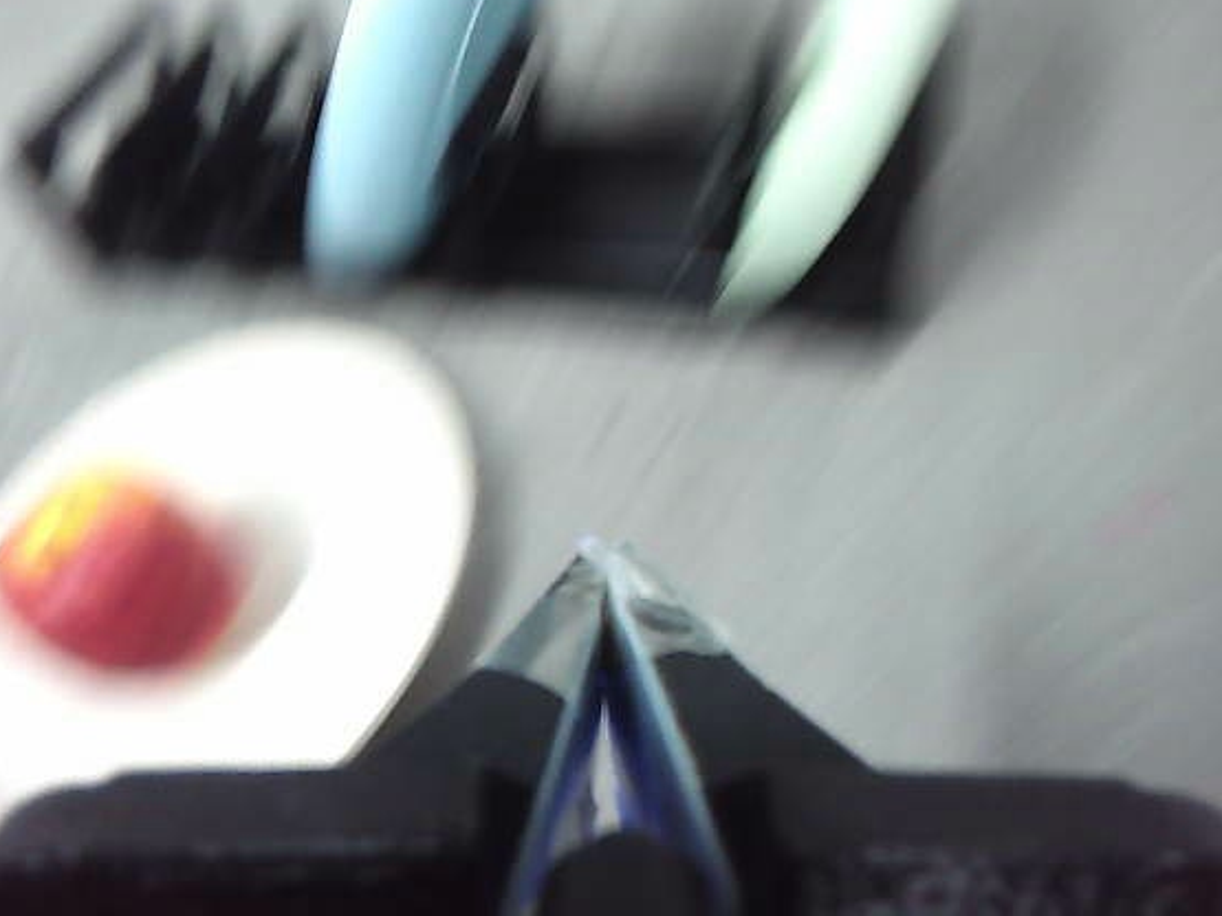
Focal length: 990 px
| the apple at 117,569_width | 7.2 cm. |
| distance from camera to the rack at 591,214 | 46.7 cm. |
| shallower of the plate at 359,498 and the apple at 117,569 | The apple. |
